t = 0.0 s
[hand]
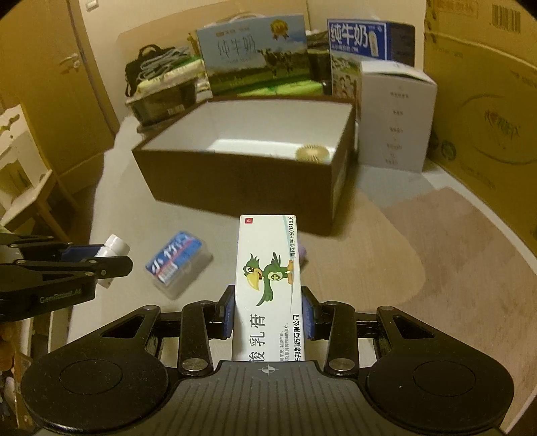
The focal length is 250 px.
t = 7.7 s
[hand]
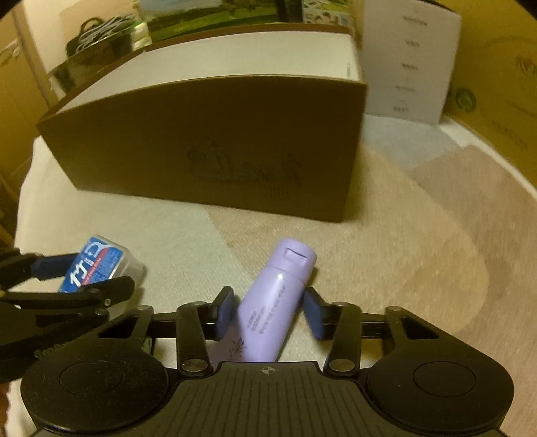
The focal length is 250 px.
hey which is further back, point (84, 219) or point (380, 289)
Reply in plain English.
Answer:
The more distant is point (84, 219).
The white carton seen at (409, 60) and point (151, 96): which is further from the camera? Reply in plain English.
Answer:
It would be the white carton seen at (409, 60).
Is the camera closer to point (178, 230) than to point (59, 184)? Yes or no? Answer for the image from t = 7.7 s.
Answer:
yes
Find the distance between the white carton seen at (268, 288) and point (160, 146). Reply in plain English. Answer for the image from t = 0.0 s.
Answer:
Roughly 41.7cm in a straight line.
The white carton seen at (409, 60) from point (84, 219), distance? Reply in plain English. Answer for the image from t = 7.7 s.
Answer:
~43.0cm
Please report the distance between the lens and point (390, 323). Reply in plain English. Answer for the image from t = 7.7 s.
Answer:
Somewhere near 7.6cm.
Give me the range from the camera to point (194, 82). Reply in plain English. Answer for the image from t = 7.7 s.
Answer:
Looks like 12.1cm.
